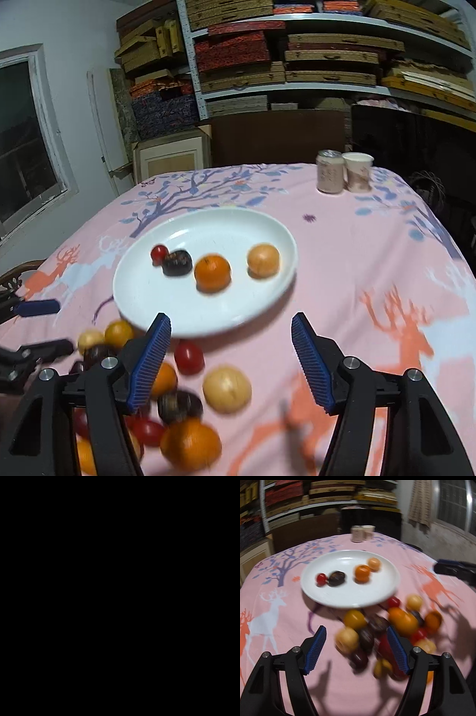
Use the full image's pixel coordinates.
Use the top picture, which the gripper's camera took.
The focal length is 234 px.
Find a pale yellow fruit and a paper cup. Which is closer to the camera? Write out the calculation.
Pale yellow fruit: at (263, 260), depth ≈ 28.7 cm
Paper cup: at (357, 171), depth ≈ 43.8 cm
Compare the depths: 28.7 < 43.8
Closer: pale yellow fruit
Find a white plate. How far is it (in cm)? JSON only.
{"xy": [222, 226], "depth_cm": 39.8}
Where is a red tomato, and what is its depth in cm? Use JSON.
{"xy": [159, 253], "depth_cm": 34.0}
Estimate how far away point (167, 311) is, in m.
0.28
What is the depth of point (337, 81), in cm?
92.3
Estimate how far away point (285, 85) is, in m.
1.04
